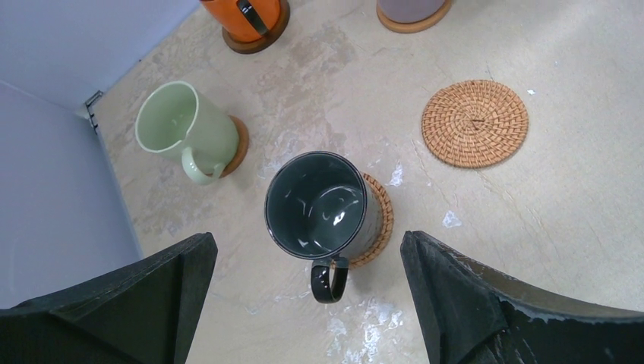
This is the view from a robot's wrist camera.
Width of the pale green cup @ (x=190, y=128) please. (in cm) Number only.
7.8

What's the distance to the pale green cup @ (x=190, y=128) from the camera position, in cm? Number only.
33.9

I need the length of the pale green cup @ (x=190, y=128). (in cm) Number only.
11.6

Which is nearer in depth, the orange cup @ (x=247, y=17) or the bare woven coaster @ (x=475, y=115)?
bare woven coaster

